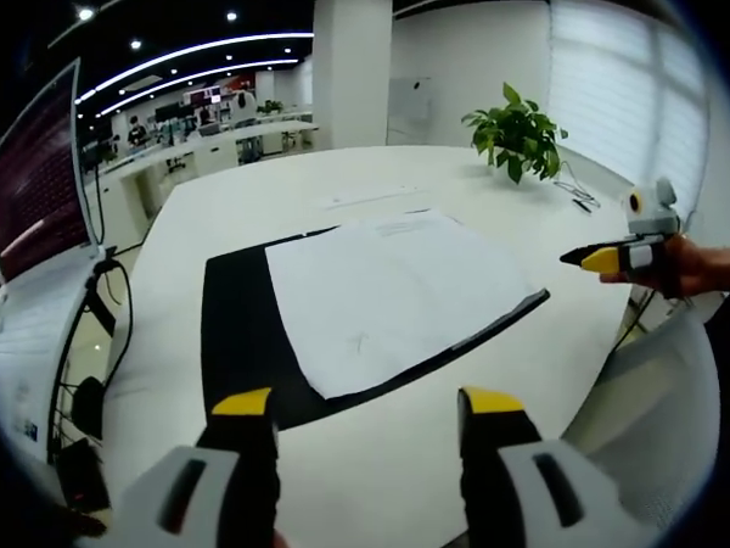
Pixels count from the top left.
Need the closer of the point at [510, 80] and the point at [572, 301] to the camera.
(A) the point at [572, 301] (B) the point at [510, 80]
A
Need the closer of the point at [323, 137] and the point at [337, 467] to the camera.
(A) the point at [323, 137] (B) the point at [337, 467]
B
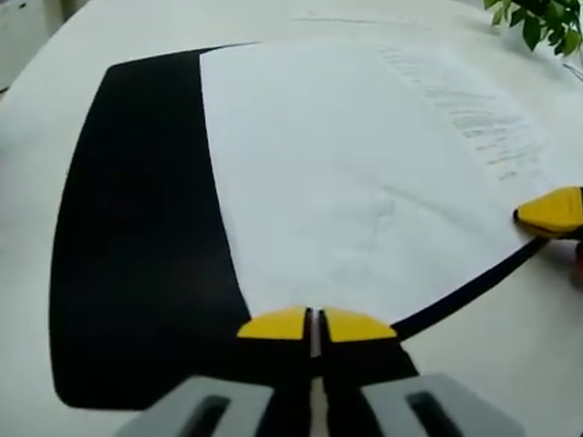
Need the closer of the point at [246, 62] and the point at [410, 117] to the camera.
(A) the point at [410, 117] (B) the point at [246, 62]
A
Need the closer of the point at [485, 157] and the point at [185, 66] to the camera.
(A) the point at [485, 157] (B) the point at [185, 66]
A
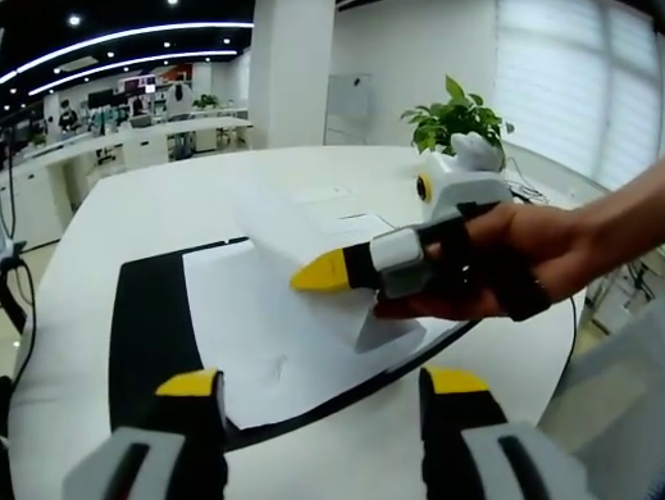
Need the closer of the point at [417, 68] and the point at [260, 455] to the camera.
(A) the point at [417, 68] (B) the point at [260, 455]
B
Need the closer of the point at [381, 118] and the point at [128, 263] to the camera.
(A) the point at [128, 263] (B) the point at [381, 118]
A
